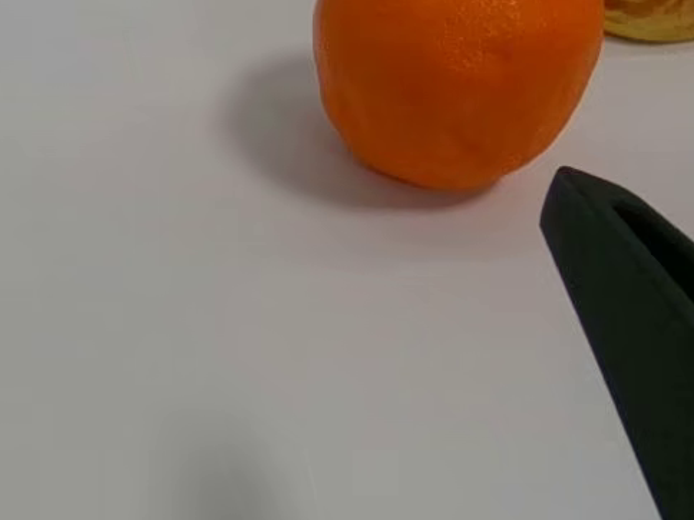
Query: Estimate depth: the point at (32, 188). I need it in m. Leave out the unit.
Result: 0.263
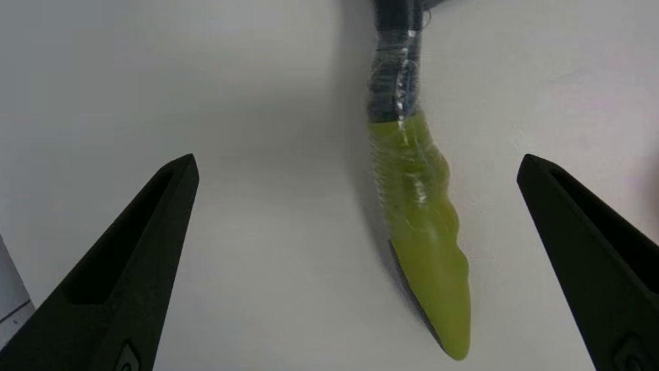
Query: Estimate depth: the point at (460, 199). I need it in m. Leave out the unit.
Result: 0.188
